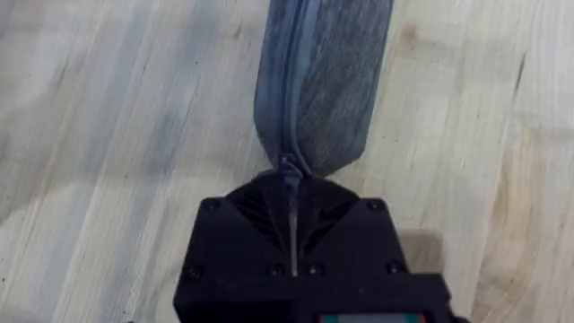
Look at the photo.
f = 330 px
Is the separation between the point at (547, 24) and the camera under 4 inches?

No.

Estimate how far from the lens the point at (146, 292) is. Roughly is fine.

Roughly 9 inches.

The point at (116, 200) is how far from the camera? Roughly is fine.

Roughly 10 inches.

What is the direct line distance between the point at (547, 24) and the point at (116, 200)? Roughly is fine.

Roughly 14 inches.

depth from camera for the point at (162, 125)
Roughly is fine.

Roughly 10 inches.

I want to know how far the point at (490, 263) is from the camera. Roughly is fine.

Roughly 9 inches.

Guess how far the point at (214, 104) is from the lens. Roughly is fine.

Roughly 10 inches.

Checking: how far is the point at (98, 23) from my camera right now? Roughly is fine.

Roughly 10 inches.

